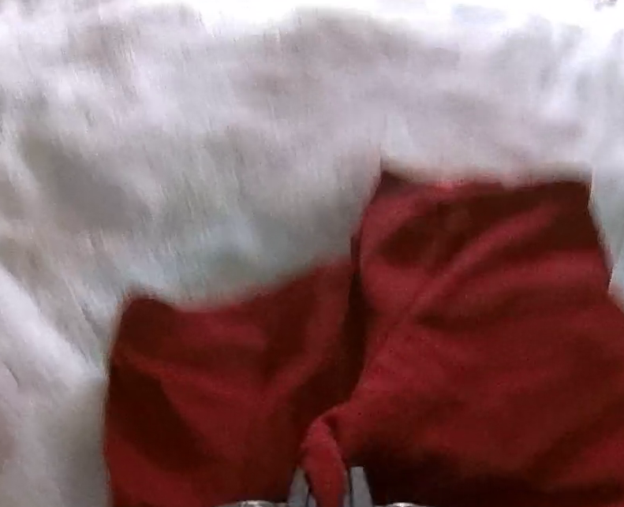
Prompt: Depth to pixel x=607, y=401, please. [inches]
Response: 7.7in.

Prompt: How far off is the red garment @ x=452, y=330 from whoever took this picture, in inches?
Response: 9.1in.

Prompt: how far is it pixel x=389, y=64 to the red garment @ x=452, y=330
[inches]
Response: 16.5in.

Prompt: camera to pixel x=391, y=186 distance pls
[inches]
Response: 13.7in.

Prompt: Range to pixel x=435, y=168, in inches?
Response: 16.7in.

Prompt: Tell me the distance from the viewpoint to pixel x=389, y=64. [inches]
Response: 22.9in.

